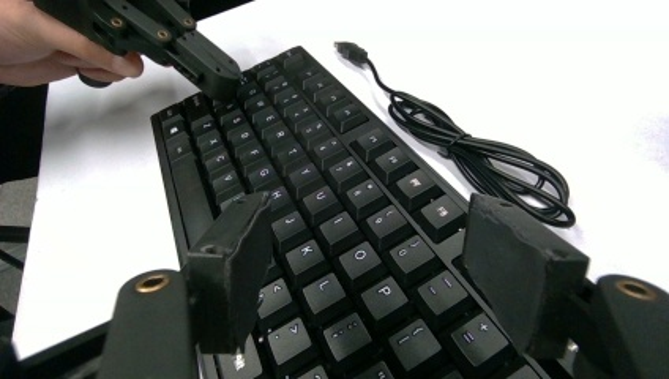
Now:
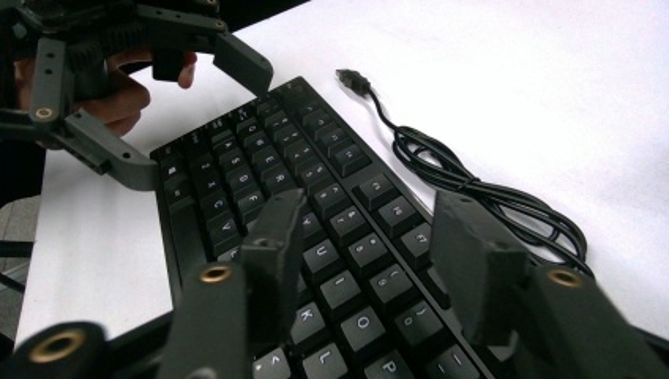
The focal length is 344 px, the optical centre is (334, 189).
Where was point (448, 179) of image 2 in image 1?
[441, 135]
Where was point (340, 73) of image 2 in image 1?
[338, 45]
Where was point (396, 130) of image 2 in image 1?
[393, 93]
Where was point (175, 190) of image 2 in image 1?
[177, 147]
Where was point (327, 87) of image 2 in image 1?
[325, 57]
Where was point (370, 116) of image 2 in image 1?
[366, 82]
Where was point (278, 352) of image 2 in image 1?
[279, 282]
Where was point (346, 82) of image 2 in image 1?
[344, 53]
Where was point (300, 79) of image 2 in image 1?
[299, 48]
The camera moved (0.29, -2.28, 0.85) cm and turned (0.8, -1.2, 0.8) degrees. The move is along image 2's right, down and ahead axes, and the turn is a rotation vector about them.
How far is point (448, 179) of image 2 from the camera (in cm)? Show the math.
In image 1: (441, 135)
Lens distortion: small
With the camera's turn undone = (441, 135) rotated by (-0.8, 1.2, -0.8) degrees = (448, 138)
Disparity in y = 138 − 179 = -41 px
Pixels from centre = 138 − 189 = -51 px
Depth = (focal length × move down − pixels from centre × move ahead) ÷ disparity = (344 × (-2.28) − (-51) × 0.85) ÷ (-41) = (-784.32 − (-43.35)) ÷ (-41) = -740.97 ÷ (-41) = 18.1 cm
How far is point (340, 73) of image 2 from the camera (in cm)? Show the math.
In image 1: (338, 45)
Lens distortion: small
With the camera's turn undone = (338, 45) rotated by (-0.8, 1.2, -0.8) degrees = (343, 50)
Disparity in y = 50 − 73 = -23 px
Pixels from centre = 50 − 189 = -139 px
Depth = (focal length × move down − pixels from centre × move ahead) ÷ disparity = (344 × (-2.28) − (-139) × 0.85) ÷ (-23) = (-784.32 − (-118.15)) ÷ (-23) = -666.17 ÷ (-23) = 29.0 cm
